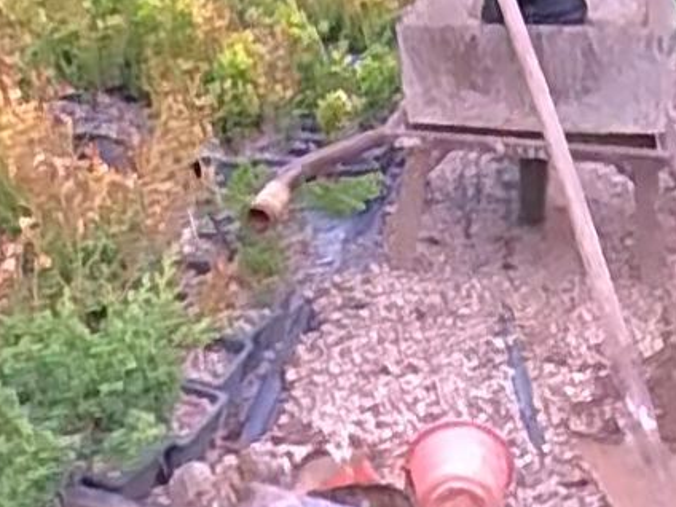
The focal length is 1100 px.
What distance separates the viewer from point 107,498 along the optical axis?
125.5 centimetres

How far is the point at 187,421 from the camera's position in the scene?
4.638ft

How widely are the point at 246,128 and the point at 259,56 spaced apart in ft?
0.686

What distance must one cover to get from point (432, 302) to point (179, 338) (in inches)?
38.90

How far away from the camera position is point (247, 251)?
1.572m

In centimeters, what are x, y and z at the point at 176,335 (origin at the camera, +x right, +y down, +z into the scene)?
(-17.7, 9.0, 121.4)

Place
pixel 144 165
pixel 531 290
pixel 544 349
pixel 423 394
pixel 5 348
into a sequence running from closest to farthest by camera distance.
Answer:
pixel 5 348 → pixel 144 165 → pixel 423 394 → pixel 544 349 → pixel 531 290

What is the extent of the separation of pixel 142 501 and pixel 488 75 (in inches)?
48.08

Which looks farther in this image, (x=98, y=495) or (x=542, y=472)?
(x=542, y=472)

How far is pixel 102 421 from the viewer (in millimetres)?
1207

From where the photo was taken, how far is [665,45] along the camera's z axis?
209.6 cm

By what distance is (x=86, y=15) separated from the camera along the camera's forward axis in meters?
2.614

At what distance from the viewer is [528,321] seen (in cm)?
210.5

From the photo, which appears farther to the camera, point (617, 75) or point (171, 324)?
point (617, 75)

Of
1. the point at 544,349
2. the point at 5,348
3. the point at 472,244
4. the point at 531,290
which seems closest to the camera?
the point at 5,348

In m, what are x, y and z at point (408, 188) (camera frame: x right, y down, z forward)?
(0.163, -0.149, 2.520)

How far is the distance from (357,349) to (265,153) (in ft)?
3.362

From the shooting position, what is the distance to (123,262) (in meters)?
1.418

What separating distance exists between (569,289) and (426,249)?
0.343 m

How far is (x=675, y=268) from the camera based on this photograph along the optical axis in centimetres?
232.8

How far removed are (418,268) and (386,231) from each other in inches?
7.57

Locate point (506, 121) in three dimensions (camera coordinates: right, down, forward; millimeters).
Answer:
(324, -253, 2096)

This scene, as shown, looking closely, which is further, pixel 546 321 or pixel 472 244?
pixel 472 244
